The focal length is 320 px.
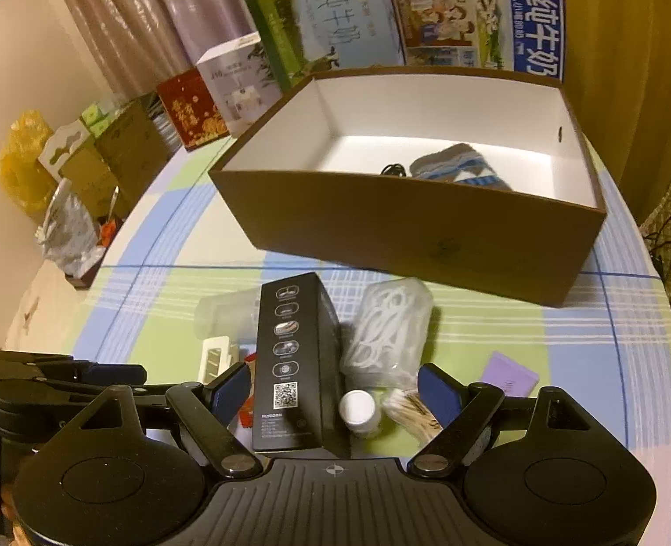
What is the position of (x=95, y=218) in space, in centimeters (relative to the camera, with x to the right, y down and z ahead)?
(-92.7, -22.5, 101.4)

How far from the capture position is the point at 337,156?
1.504 ft

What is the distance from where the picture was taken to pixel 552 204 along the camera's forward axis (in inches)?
6.78

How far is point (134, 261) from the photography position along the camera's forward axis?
0.44m

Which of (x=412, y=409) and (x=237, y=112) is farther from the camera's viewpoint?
(x=237, y=112)

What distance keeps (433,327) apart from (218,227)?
31.3cm

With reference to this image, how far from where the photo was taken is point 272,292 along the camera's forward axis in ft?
0.77

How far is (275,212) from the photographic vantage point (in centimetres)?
30.3

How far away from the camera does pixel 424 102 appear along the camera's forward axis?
15.07 inches

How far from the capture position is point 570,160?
24.7 cm

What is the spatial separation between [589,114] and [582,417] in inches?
29.34

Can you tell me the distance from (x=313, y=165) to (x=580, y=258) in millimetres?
364

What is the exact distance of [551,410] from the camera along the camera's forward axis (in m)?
0.07

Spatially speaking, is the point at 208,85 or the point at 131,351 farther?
the point at 208,85

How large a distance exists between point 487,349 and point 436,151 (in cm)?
28.3

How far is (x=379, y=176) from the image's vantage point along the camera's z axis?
0.718ft

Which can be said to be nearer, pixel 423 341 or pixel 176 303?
pixel 423 341

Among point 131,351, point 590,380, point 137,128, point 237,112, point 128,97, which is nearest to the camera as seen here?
point 590,380

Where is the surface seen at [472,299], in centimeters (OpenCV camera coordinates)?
(12.3, 2.3, 27.7)

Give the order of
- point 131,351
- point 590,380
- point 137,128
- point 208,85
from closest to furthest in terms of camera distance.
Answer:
point 590,380 → point 131,351 → point 208,85 → point 137,128

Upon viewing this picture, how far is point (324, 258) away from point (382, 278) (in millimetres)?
65

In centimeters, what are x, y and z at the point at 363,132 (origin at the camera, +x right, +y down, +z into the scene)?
(4.2, -21.4, 46.6)

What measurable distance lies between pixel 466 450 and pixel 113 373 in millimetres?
237
